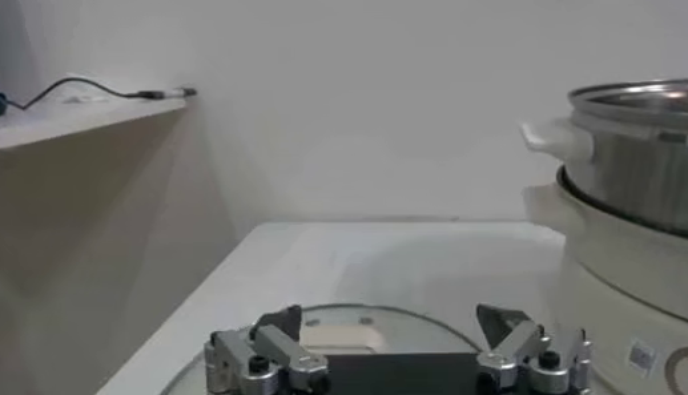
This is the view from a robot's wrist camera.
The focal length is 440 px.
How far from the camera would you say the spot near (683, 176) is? The camera is 237 millimetres from the spot near (683, 176).
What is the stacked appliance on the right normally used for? It is normally used for cooking or steaming food.
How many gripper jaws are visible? Two gripper jaws are visible at the bottom of the photo.
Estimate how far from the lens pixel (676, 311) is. Roughly 257 millimetres.
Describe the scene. A robot gripper with two metal jaws is over a white surface, with a round, clear lid-like object just beyond it. A white and silver stacked cooking pot stands on the right. On the left, a dark cable lies on a white shelf against a plain pale wall.
